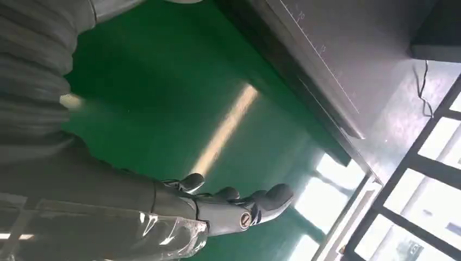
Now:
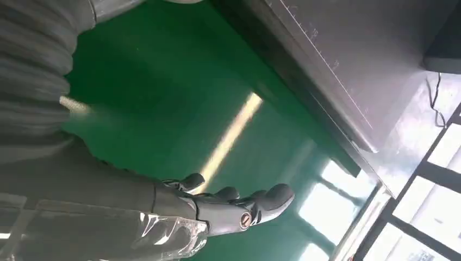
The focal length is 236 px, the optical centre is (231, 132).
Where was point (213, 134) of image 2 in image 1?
[208, 128]
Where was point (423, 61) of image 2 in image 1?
[410, 48]
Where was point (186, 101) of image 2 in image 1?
[179, 96]
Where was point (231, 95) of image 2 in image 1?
[224, 89]
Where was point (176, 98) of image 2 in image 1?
[170, 93]
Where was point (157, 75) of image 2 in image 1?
[150, 70]
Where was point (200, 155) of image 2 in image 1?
[196, 149]
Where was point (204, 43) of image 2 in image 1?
[196, 37]
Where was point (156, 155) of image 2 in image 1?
[151, 151]
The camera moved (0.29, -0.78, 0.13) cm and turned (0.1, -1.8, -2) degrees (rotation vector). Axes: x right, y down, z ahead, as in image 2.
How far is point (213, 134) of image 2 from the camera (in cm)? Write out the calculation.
In image 1: (208, 128)
Lens distortion: small
Corrected for the turn = (208, 128) rotated by (-0.1, 1.8, 2) degrees = (216, 128)
Shift in y = 128 − 134 = -6 px, too small to triangulate
Depth by eye ≈ 29.6 cm
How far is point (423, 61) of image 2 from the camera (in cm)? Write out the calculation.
In image 1: (410, 48)
Lens distortion: small
Corrected for the turn = (410, 48) rotated by (-0.1, 1.8, 2) degrees = (425, 53)
Shift in y = 53 − 61 = -8 px, too small to triangulate
Depth by eye ≈ 35.8 cm
